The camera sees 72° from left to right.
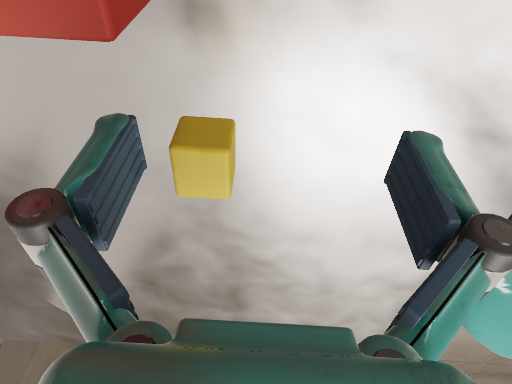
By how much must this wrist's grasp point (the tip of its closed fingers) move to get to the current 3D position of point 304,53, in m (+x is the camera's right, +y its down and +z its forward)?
(0.020, -0.054, 0.043)

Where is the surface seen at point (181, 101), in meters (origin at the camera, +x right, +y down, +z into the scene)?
(-0.043, -0.052, 0.200)

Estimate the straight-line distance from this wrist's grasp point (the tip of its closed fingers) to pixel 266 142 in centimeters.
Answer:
8.3

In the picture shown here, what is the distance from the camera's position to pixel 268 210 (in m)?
0.259

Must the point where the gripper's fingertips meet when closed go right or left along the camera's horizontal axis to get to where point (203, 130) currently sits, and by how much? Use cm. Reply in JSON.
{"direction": "left", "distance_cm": 2.4}

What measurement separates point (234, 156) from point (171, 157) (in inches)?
1.09

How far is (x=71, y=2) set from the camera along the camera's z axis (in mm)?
78

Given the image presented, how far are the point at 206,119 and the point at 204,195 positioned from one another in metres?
0.029

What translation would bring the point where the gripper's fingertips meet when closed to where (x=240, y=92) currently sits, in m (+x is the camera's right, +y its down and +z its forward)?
(-0.013, -0.038, 0.059)

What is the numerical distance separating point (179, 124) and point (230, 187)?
0.100 feet

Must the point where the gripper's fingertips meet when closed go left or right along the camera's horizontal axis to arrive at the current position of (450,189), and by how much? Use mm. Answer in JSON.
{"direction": "right", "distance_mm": 53}

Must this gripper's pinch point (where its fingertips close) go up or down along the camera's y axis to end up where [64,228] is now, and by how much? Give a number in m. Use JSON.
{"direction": "down", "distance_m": 0.026}

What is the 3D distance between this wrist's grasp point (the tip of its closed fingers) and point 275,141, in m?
0.083

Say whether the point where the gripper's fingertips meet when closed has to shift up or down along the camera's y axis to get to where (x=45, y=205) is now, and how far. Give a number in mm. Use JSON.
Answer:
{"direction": "down", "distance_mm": 21}

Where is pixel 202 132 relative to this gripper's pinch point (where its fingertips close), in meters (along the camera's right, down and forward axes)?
(-0.024, -0.005, -0.007)

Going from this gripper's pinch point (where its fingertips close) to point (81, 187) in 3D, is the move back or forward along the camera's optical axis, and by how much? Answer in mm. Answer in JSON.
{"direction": "back", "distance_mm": 37}

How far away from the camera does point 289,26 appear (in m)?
0.169

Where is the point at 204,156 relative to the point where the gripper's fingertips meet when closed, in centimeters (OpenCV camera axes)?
(-2.2, 0.5, -1.3)

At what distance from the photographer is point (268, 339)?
61mm

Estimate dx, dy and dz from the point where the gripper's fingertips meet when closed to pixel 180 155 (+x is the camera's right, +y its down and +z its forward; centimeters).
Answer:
(-3.1, 0.4, -1.2)
